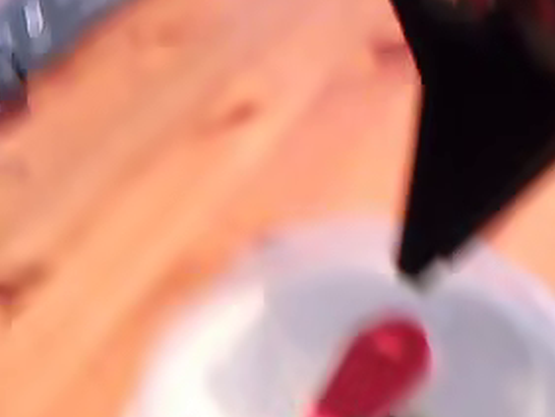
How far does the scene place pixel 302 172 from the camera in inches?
18.90

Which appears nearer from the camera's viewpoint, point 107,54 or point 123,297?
point 123,297

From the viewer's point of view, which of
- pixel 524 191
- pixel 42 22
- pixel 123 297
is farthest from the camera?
pixel 42 22

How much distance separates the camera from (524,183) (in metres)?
0.230

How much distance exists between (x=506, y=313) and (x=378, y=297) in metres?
0.054

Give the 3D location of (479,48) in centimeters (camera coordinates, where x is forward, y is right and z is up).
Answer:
(22.4, 5.1, 4.1)

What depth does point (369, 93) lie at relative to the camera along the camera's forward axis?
1.733 ft

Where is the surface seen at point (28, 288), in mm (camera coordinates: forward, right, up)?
(436, -119, -39)

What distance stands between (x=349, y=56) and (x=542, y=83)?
346mm

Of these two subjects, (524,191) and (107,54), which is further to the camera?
(107,54)

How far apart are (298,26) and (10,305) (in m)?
0.267

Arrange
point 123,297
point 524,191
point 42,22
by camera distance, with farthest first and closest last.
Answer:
point 42,22 → point 123,297 → point 524,191

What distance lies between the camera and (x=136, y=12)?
615 millimetres

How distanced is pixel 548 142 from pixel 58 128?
363mm

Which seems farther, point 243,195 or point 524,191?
point 243,195

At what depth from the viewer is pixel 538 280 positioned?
1.336 ft

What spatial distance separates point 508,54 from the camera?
22.0 centimetres

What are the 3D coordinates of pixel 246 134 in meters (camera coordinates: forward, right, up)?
(0.509, -0.017, 0.042)

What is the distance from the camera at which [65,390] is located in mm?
389

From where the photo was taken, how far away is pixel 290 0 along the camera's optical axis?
2.004 feet

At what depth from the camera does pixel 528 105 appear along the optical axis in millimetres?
223

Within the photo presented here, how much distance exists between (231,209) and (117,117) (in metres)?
0.110

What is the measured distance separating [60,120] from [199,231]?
13.1 centimetres
